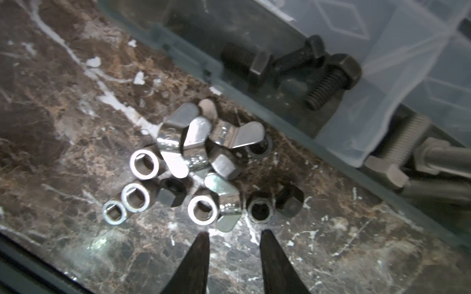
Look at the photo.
Q: Would pushing the black nut at (x=172, y=190) to the left, as seen from the camera, move it toward the black hex-headed metal bolt at (x=342, y=74)?
[A] no [B] yes
A: A
Q: Which side of the black hex-headed metal bolt at (x=342, y=74), right or left from the camera's view, can a gripper come in from sideways with no risk of bumping the black nut at (x=172, y=190)?
[A] left [B] right
A: B
